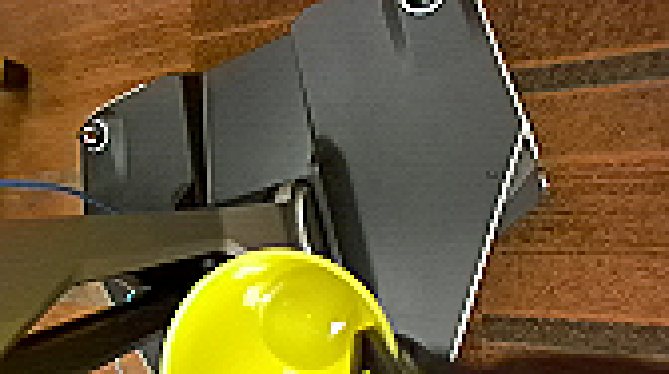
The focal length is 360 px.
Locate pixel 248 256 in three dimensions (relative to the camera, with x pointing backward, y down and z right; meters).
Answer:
(-0.151, 0.029, -0.035)

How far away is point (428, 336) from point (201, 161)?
1.319ft

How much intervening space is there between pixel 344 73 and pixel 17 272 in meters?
0.381

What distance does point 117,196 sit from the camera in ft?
1.880

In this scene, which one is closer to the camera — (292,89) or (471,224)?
(471,224)

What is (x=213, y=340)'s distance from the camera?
0.153m

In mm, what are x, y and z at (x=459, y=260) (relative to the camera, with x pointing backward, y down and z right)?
(-372, 76, 130)

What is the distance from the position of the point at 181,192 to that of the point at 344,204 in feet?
0.841

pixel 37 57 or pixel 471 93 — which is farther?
pixel 37 57

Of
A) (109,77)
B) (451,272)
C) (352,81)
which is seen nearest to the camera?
(451,272)

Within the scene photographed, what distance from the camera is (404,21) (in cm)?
44.2

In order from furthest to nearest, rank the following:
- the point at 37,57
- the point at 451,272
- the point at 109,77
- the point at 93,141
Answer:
the point at 37,57 → the point at 109,77 → the point at 93,141 → the point at 451,272

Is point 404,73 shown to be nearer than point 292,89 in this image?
Yes

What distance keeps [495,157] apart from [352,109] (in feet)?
0.573

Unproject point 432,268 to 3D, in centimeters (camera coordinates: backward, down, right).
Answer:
(-37.9, 8.6, 10.4)

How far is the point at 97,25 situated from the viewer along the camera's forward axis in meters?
0.907

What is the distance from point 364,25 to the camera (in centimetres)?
46.1

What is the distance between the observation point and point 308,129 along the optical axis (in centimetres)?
50.1

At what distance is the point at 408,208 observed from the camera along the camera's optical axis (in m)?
0.399

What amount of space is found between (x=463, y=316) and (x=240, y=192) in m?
0.337

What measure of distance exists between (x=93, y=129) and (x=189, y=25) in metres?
0.334

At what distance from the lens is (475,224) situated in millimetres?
373

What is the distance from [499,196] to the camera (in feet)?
1.215
